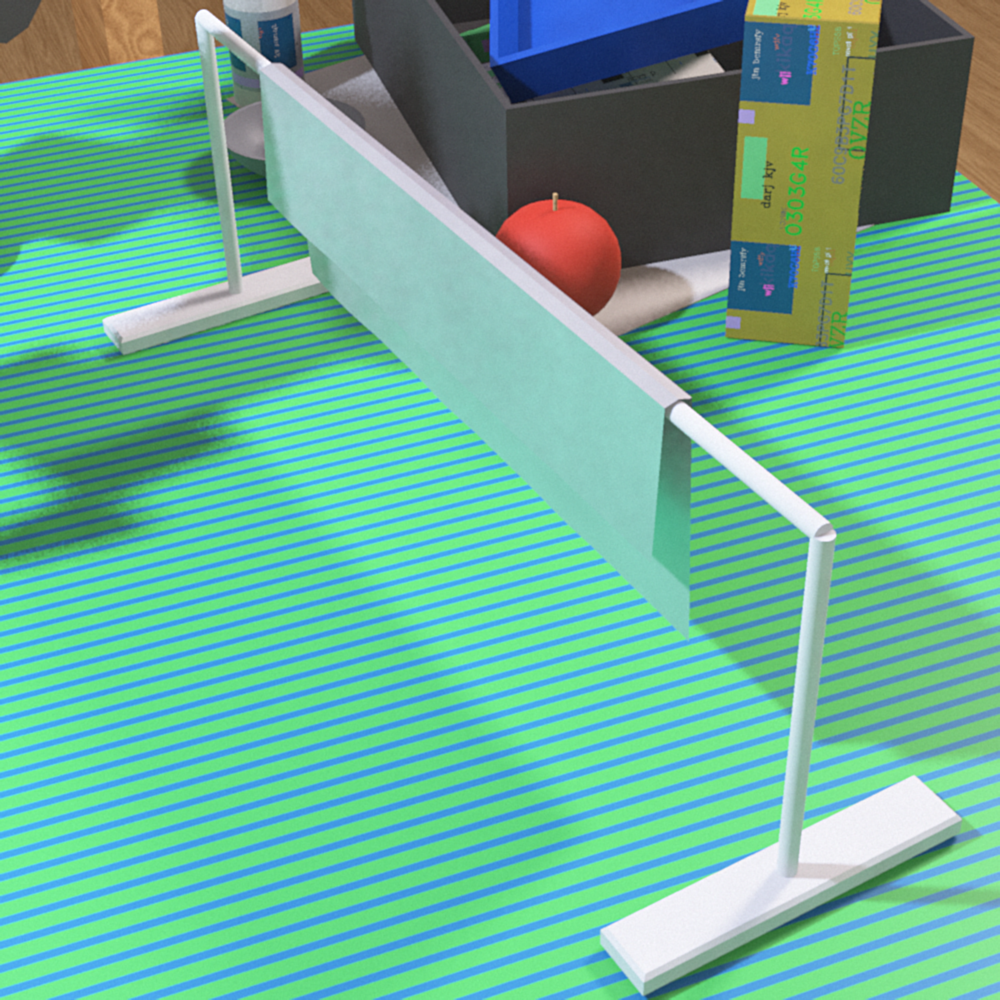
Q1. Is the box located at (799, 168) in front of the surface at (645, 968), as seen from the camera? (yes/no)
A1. No

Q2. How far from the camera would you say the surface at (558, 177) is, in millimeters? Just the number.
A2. 1109

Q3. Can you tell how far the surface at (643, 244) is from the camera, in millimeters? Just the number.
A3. 1155

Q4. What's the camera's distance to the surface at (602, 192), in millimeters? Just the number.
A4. 1124

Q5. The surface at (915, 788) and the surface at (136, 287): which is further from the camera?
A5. surface at (136, 287)

